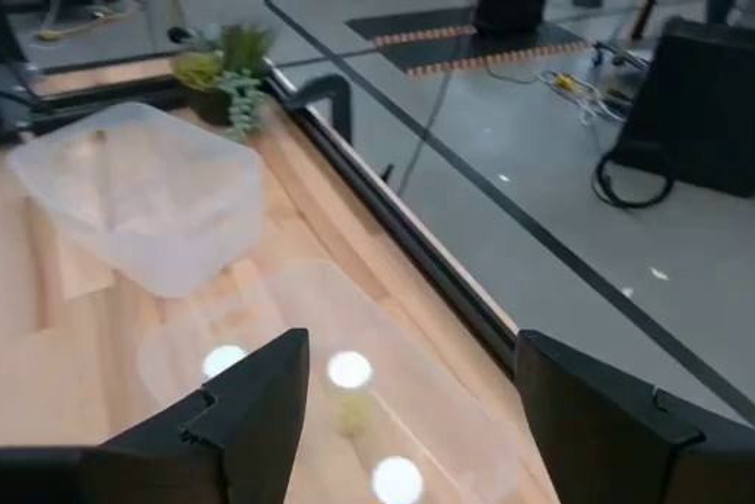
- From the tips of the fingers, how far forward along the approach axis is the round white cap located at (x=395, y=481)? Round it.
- 4 in
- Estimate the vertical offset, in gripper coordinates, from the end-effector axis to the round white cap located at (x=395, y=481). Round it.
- 5 in down
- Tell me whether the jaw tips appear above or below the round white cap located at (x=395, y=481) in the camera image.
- above
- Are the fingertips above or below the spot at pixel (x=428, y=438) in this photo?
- above
